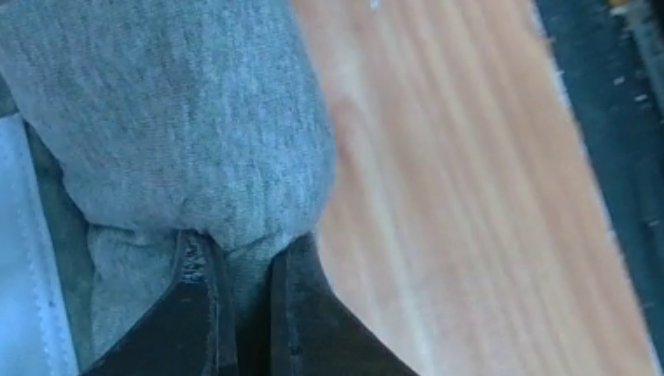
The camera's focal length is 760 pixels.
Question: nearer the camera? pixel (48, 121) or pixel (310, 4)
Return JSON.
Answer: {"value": "pixel (48, 121)"}

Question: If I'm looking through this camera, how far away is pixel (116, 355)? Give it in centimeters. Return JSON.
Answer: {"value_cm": 8.4}

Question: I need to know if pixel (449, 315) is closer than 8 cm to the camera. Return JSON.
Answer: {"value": false}

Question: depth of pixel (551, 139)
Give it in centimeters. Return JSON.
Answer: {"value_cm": 19.0}

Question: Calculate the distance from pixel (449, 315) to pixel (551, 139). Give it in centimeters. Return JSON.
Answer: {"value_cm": 5.0}

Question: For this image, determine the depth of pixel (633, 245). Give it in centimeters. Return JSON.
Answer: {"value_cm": 21.4}

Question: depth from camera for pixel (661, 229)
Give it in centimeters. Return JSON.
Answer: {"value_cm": 21.7}

